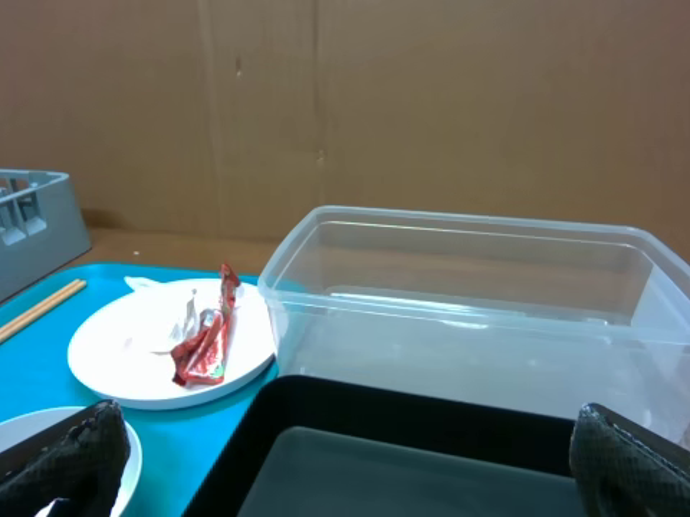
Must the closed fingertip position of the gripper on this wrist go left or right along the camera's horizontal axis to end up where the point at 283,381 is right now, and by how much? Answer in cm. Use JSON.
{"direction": "left", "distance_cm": 4.3}

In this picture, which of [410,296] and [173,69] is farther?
[173,69]

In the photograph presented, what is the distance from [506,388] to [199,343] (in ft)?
0.812

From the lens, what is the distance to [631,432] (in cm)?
7.7

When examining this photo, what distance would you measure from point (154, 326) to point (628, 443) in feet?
1.459

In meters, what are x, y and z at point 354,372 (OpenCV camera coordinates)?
(0.007, 0.081, 0.334)

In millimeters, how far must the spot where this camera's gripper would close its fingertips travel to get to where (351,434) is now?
257

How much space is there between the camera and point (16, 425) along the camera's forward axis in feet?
0.922

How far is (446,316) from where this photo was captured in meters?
0.293

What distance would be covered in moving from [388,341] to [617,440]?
23.6 cm

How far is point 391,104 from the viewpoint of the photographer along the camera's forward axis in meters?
0.563

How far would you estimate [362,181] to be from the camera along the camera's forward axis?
0.610 m

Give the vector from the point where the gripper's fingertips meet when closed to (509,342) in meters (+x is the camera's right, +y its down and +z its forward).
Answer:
(0.103, 0.018, 0.197)

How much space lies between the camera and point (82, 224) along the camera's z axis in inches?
24.65

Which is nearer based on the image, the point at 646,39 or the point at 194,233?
the point at 646,39

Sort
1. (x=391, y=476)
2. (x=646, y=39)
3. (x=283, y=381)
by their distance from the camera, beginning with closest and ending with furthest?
(x=391, y=476), (x=283, y=381), (x=646, y=39)

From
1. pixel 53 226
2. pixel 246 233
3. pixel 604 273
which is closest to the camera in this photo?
pixel 604 273

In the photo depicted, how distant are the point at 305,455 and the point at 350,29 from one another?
1.502ft

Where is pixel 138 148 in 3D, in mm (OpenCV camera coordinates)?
(-291, -155, 655)

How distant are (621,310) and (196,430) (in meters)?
0.391

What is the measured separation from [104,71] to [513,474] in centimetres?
66.2

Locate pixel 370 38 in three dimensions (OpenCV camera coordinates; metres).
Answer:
(0.029, -0.255, 0.537)

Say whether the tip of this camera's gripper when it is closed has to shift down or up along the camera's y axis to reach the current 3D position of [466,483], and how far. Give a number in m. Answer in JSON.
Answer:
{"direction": "down", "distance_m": 0.110}

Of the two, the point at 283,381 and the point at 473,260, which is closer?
the point at 283,381

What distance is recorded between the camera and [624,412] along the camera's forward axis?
0.996 ft

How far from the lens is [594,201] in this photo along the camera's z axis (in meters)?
0.563

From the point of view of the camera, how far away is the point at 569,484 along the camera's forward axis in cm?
29.5
